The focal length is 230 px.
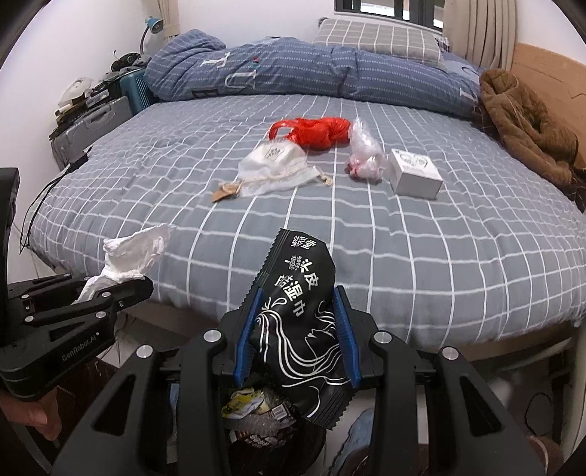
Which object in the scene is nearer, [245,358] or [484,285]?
[245,358]

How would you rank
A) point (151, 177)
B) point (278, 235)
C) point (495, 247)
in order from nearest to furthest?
point (278, 235) → point (495, 247) → point (151, 177)

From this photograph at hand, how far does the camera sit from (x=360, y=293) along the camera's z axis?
20.9 centimetres

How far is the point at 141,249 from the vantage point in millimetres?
144

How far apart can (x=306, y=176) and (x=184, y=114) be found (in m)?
0.687

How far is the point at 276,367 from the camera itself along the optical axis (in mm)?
83

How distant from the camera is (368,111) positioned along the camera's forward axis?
655 mm

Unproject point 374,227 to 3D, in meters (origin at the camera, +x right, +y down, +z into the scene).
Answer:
(0.091, -0.011, 0.247)

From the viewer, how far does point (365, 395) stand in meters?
0.516

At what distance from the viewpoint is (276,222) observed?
0.250 metres

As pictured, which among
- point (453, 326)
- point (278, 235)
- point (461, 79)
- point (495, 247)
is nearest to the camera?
point (278, 235)

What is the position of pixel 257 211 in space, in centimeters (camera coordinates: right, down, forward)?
(-4.1, -3.1, 26.4)

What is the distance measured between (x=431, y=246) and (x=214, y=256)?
0.792ft

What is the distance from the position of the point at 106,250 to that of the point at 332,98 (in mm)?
885

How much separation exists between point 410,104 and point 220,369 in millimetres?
997

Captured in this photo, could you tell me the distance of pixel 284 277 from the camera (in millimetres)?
115

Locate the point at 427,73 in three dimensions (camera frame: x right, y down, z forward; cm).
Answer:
(52.3, -64.9, 61.9)

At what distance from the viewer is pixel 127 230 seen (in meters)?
0.263

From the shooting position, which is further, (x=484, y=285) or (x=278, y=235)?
(x=484, y=285)

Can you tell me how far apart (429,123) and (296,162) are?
609 millimetres

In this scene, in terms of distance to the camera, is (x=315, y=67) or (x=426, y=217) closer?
(x=426, y=217)

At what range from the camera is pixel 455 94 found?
0.633 meters

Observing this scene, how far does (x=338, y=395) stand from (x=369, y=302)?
135mm
